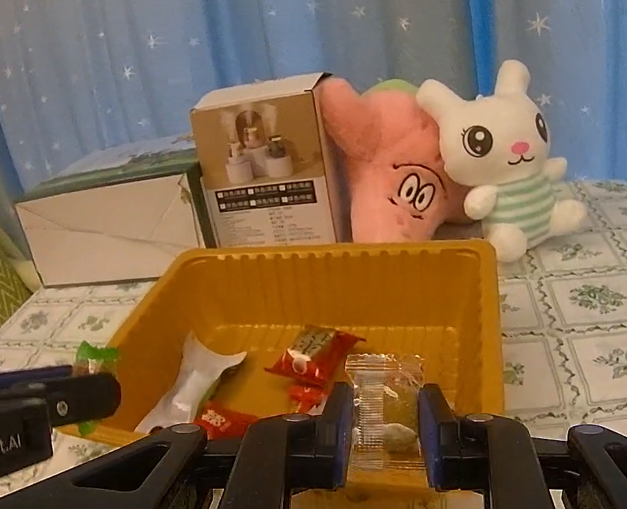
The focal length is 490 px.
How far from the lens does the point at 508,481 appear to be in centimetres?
6.7

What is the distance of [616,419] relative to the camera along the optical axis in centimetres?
27.3

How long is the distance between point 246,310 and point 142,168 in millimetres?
224

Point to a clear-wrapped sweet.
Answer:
[390,406]

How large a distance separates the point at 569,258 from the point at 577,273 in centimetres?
2.8

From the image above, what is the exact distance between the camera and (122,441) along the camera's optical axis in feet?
0.864

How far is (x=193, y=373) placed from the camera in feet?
1.209

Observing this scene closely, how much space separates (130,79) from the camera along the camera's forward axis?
0.896 metres

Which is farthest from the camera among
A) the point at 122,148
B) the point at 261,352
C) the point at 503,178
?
the point at 122,148

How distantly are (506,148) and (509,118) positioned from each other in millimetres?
31

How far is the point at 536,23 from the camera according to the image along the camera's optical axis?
0.546 m

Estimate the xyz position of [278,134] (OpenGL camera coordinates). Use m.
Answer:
(-0.036, 0.120, -0.493)

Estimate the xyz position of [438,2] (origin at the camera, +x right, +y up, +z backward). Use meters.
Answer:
(0.150, 0.327, -0.572)

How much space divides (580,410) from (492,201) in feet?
0.741

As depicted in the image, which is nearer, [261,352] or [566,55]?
[261,352]

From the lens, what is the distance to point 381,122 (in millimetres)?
498

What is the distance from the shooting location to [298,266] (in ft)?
1.357

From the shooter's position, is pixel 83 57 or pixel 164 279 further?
pixel 83 57
